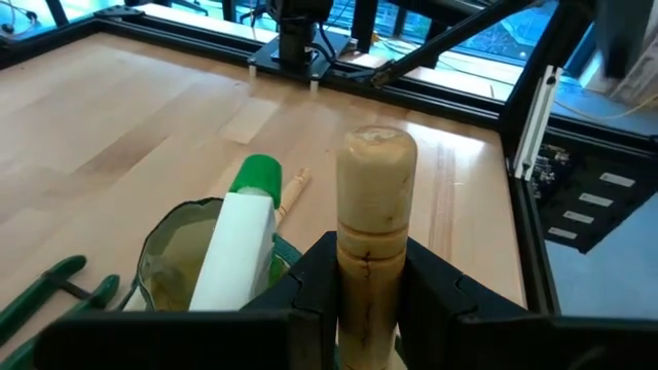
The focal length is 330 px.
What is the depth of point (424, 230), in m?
0.352
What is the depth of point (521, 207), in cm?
39.3
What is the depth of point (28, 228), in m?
0.294
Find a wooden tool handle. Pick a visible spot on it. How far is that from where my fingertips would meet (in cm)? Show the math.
Where the fingertips would meet: pixel (362, 246), depth: about 11.0 cm
Wooden tool handle: pixel (375, 169), depth: about 6.6 cm
Forward = object depth - fingertip depth = 6.6 - 11.0 = -4.4 cm
Right of the fingertips: about -0.2 cm
Down from the fingertips: about -2.3 cm
Straight-line distance = sqrt(forward^2 + right^2 + down^2) = sqrt((-4.4)^2 + (-0.2)^2 + (-2.3)^2) = 5.0 cm
